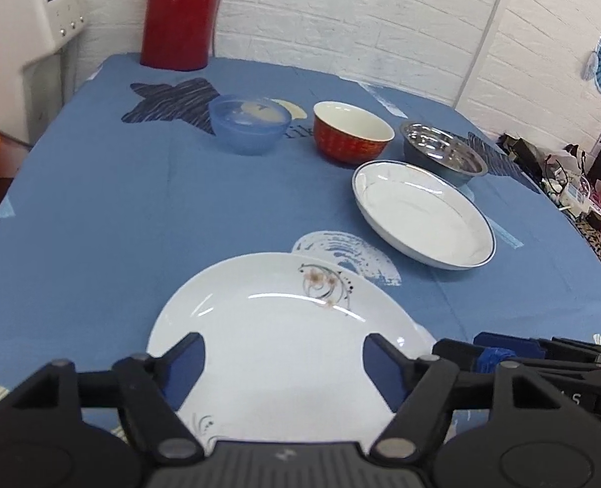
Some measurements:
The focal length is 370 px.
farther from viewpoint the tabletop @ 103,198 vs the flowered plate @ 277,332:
the tabletop
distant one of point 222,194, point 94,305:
point 222,194
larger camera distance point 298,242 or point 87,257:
point 298,242
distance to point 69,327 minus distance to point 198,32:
-14.9 inches
